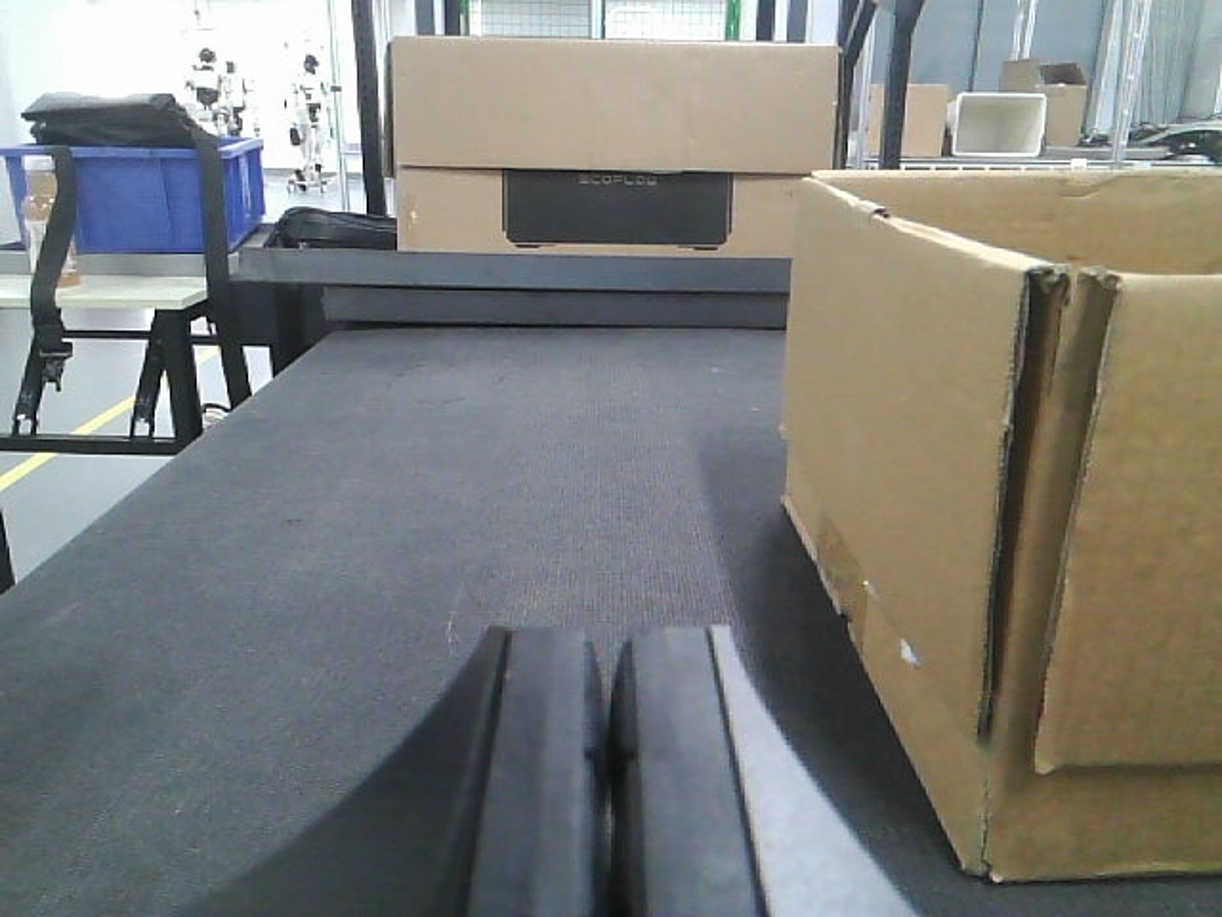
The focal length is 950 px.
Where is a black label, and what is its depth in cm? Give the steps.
Pixel: (617, 209)
Endpoints: (504, 207), (729, 210)
Apparent size = sqrt((729 - 504)^2 + (210 - 207)^2) = 225 px
Physical size ≈ 24.2 cm
Distance = focal length * physical size / apparent size = 950 * 24.2 / 225 = 102.2 cm
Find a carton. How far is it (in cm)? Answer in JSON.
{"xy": [993, 497], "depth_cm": 26.4}
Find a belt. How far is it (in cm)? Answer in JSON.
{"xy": [438, 497], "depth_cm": 59.3}
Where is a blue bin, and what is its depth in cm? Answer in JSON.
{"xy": [134, 191], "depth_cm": 149.9}
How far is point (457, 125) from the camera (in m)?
0.988
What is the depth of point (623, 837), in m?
0.070
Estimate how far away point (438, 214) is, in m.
1.016
